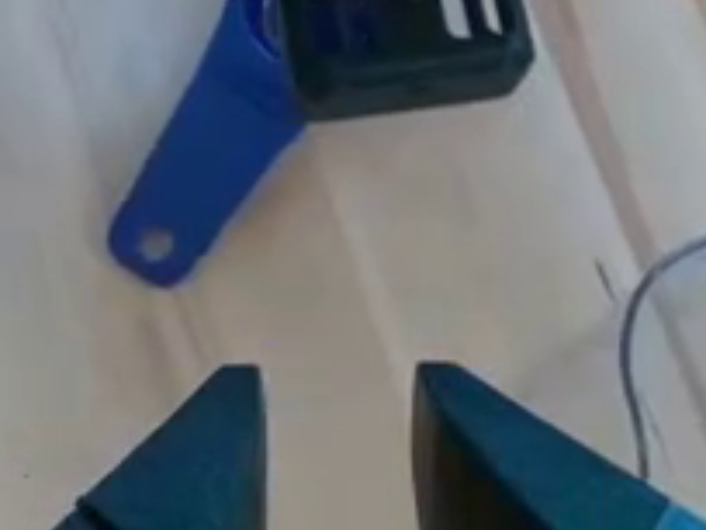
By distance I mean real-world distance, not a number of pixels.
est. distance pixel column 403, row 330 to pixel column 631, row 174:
3.8 inches
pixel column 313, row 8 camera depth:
9.7 inches
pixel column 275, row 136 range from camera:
13.5 inches
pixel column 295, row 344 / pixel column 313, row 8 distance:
5.1 inches
